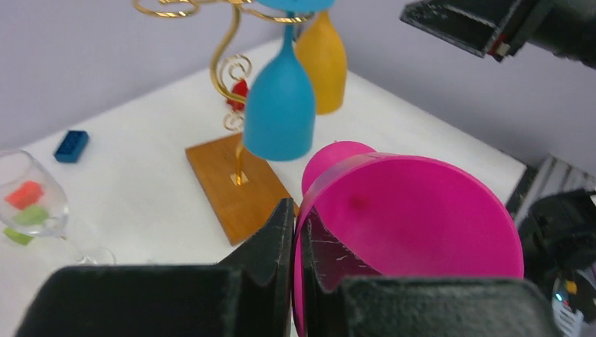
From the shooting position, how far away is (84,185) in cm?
54.9

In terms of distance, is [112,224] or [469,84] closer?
[112,224]

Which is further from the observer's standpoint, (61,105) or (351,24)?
(351,24)

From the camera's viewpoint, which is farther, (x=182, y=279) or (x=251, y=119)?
(x=251, y=119)

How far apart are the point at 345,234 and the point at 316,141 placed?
0.518 metres

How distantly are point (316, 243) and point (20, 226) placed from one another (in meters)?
0.361

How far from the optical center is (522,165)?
27.13 inches

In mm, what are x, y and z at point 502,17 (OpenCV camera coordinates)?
(160, -118, 257)

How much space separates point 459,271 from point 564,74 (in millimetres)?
696

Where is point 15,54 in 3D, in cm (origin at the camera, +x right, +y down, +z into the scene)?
(-45.4, -18.3, 52.2)

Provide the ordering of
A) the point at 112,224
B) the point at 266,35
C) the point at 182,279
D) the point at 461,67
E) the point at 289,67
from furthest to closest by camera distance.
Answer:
the point at 266,35 > the point at 461,67 > the point at 112,224 > the point at 289,67 > the point at 182,279

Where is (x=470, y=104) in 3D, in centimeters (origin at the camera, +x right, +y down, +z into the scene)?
(40.3, -14.9, 77.1)

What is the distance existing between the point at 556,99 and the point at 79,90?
93.6cm

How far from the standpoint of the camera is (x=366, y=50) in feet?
2.886

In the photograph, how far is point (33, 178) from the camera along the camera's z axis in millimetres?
312

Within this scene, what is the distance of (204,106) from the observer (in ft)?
2.357

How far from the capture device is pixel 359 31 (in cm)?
86.3

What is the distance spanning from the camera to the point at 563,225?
419mm

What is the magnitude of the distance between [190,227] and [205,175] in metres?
0.094

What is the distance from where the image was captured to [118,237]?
0.492 meters

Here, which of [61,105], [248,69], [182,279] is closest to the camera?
[182,279]

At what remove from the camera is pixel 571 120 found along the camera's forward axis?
656mm

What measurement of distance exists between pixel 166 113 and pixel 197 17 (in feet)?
0.768
